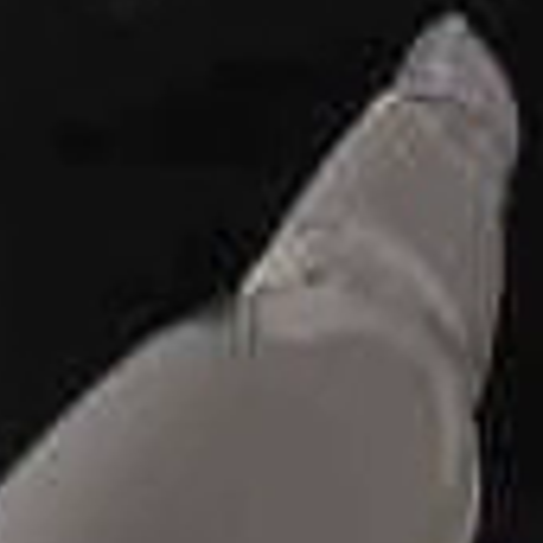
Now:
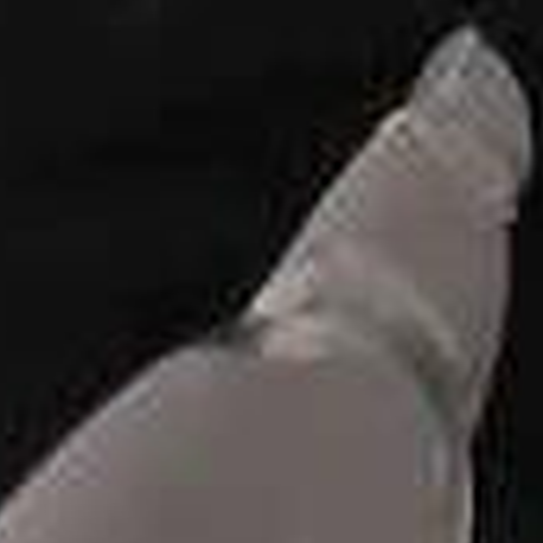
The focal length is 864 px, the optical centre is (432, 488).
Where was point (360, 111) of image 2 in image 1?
[351, 92]
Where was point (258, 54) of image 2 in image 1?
[252, 39]
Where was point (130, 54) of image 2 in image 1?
[126, 36]
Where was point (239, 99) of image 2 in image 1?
[233, 82]
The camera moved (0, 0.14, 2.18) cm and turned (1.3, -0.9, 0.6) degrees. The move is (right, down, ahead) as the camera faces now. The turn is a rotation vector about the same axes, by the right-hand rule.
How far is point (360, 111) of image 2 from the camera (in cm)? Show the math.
Match in image 1: (351, 92)
Lens distortion: too large to triangulate
Depth ≈ 74.6 cm
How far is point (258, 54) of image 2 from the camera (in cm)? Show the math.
Match in image 1: (252, 39)
Lens distortion: too large to triangulate
Depth ≈ 80.5 cm
